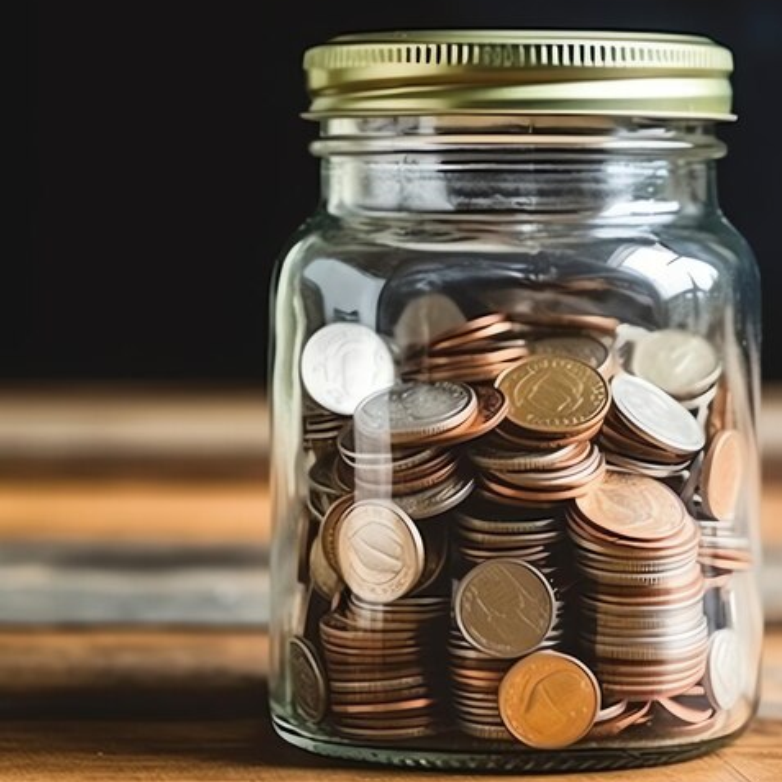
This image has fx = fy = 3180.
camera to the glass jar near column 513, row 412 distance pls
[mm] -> Depth: 606 mm.
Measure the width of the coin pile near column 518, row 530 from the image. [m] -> Just about 0.084 m.
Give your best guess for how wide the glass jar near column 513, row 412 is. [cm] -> 9.4 cm
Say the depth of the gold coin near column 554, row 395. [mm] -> Looks like 608 mm.
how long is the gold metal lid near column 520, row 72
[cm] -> Maybe 8.2 cm.
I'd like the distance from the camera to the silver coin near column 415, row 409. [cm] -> Approximately 61.3 cm.
